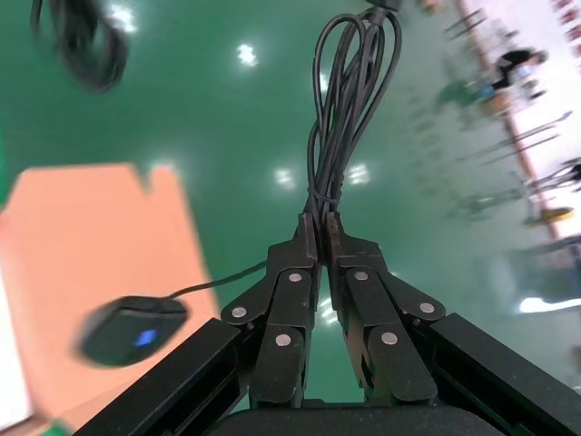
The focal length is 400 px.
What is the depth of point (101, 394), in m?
0.455
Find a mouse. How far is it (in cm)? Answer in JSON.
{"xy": [131, 326], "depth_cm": 48.4}
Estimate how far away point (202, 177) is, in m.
0.737
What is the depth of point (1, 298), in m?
0.459
